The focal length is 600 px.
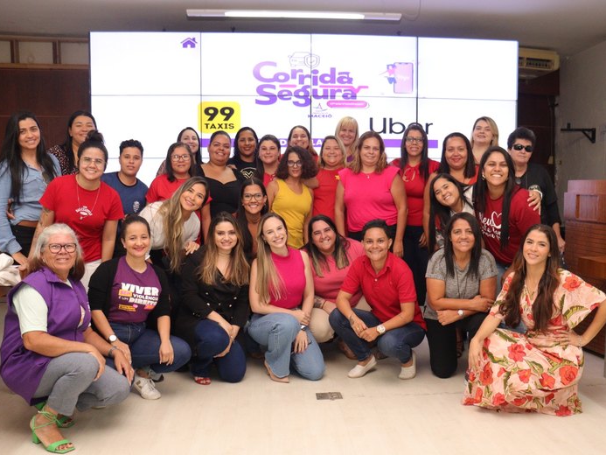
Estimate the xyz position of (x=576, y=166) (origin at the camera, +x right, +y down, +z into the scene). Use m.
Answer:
(3.52, -0.78, 7.70)

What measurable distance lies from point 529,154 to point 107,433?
10.1 ft

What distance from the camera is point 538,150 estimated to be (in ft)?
26.3

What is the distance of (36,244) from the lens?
274 cm

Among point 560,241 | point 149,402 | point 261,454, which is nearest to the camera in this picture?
point 261,454

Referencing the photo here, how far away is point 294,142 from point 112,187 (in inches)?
55.3

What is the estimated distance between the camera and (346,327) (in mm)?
3663

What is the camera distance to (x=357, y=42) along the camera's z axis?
6439 millimetres

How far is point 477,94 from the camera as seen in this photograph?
6.55 metres

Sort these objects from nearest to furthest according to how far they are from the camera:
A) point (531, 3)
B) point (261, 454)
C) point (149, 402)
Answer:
point (261, 454), point (149, 402), point (531, 3)

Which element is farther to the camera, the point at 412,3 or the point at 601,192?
the point at 412,3

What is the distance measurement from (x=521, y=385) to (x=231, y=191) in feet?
7.70

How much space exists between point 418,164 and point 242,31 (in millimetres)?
3433

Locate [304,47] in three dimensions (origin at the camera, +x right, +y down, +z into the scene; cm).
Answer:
(2, -192, 641)

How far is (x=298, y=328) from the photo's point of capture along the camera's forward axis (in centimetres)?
360

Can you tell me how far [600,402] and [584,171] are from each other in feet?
16.6

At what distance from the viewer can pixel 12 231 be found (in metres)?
3.71

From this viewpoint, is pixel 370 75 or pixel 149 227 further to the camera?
pixel 370 75

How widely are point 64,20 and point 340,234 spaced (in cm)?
424

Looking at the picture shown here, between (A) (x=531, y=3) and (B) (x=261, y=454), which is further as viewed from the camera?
(A) (x=531, y=3)

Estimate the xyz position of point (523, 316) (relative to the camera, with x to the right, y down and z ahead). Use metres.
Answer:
(1.15, 0.46, 3.12)

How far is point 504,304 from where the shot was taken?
3.12 m

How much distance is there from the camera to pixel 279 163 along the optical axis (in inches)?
167
